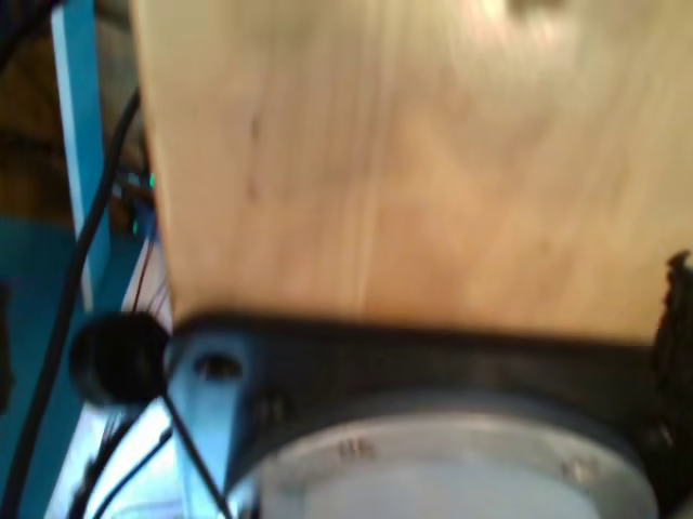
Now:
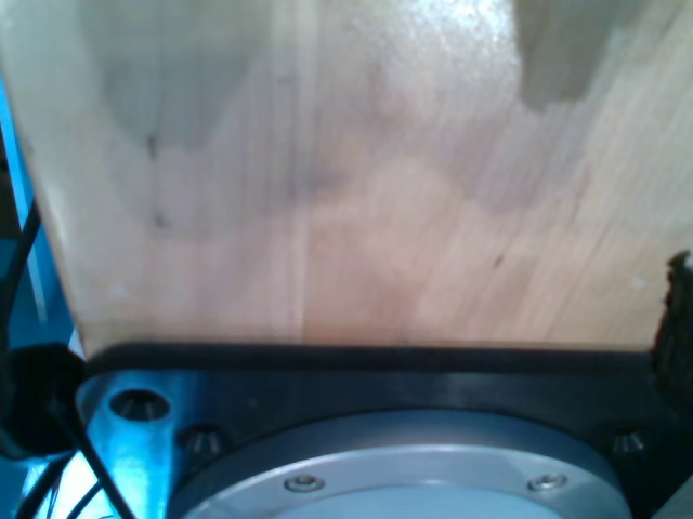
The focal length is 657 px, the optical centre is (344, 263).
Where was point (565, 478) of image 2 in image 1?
[596, 463]
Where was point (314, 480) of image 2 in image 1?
[365, 447]
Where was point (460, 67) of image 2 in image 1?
[519, 67]
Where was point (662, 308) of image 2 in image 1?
moved
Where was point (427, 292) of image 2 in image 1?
[478, 274]
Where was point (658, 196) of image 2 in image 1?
[691, 191]
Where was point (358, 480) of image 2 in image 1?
[407, 447]
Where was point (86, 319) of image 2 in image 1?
[178, 282]
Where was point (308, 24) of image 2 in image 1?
[393, 27]
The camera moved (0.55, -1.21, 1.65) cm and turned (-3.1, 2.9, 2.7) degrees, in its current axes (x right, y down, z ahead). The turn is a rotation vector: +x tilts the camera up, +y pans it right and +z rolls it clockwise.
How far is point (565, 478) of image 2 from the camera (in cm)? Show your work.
In image 1: (596, 463)
Lens distortion: small
Without the rotation = (596, 463) rotated by (3.1, -2.9, -2.7) degrees = (563, 411)
Shift in y = 411 − 478 = -67 px
Pixels from centre = 411 − 263 = 148 px
Depth = (focal length × move down − pixels from centre × move ahead) / shift = (657 × (-1.21) − 148 × 1.65) / (-67) = (-794.97 − 244.2) / (-67) = -1039.17 / (-67) = 15.5 cm
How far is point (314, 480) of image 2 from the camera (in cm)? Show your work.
In image 1: (365, 447)
Lens distortion: small
Without the rotation = (365, 447) rotated by (3.1, -2.9, -2.7) degrees = (339, 409)
Shift in y = 409 − 480 = -71 px
Pixels from centre = 409 − 263 = 146 px
Depth = (focal length × move down − pixels from centre × move ahead) / shift = (657 × (-1.21) − 146 × 1.65) / (-71) = (-794.97 − 240.9) / (-71) = -1035.87 / (-71) = 14.6 cm
